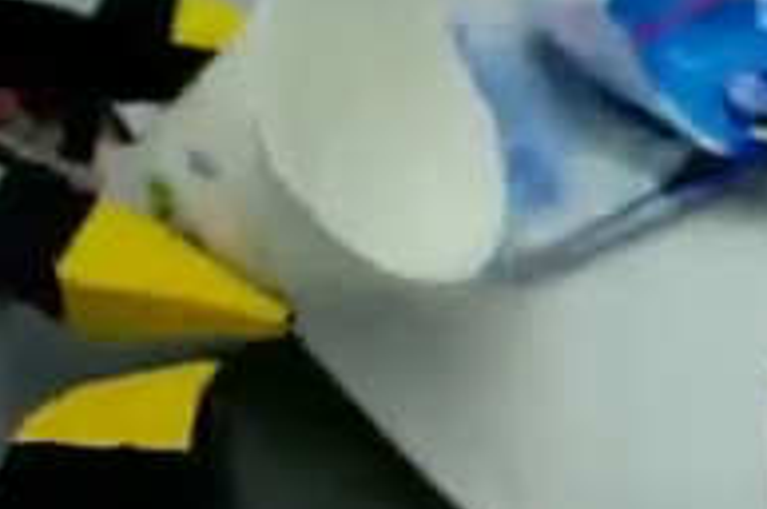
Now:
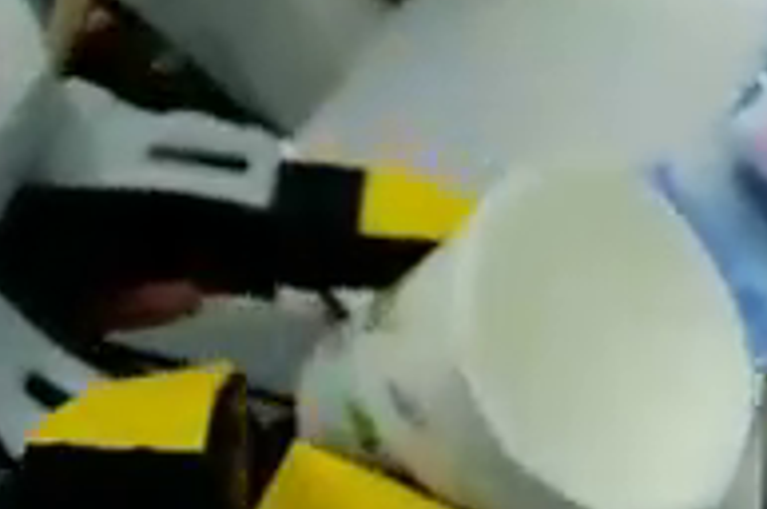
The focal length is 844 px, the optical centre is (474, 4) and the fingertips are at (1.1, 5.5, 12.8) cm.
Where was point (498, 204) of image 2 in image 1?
out of view
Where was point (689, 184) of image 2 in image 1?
[482, 44]
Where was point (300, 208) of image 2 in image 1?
[119, 20]
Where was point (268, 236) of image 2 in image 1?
[89, 44]
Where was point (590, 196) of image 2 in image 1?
out of view
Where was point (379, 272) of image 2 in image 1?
[172, 75]
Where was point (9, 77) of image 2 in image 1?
out of view
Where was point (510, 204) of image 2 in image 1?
out of view
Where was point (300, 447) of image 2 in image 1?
[100, 208]
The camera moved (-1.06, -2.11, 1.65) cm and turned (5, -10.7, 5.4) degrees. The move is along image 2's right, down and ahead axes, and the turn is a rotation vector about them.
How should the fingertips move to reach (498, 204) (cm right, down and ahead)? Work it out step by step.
In image 1: out of view, so can't triangulate
Estimated depth ≈ 14.0 cm
Right of the camera = (x - centre x) × depth / focal length = (498 - 474) × 14.0 / 844 = 0.4 cm
Down from the camera = (y - centre y) × depth / focal length = (204 - 4) × 14.0 / 844 = 3.3 cm
From the fingertips = (right, down, depth) - fingertips = (0.4, 3.3, 14.0) - (1.1, 5.5, 12.8) = (-0.7, -2.2, 1.2) cm
Would closing now pinch that exact spot? no
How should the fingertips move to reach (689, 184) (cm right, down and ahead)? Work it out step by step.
In image 1: (482, 44)
Lens distortion: too large to triangulate
Estimated depth ≈ 25.6 cm
Right of the camera ≈ 6.8 cm
Down from the camera ≈ 5.7 cm
From the fingertips = (right, down, depth) - fingertips = (6.8, 5.7, 25.6) - (1.1, 5.5, 12.8) = (5.7, 0.2, 12.8) cm
Would closing now pinch that exact spot? no
